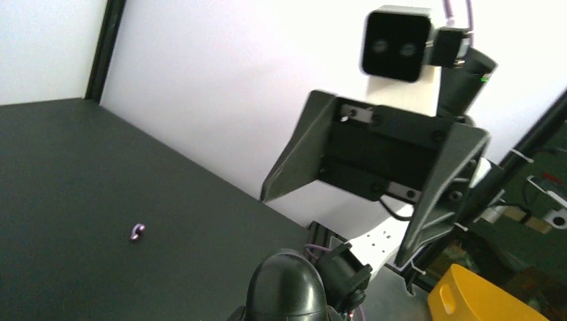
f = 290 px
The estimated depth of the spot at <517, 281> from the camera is 267 cm.
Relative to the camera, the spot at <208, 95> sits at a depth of 78 cm.
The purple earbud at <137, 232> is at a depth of 49 cm.
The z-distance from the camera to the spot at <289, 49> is 70 cm.
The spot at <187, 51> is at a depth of 75 cm.
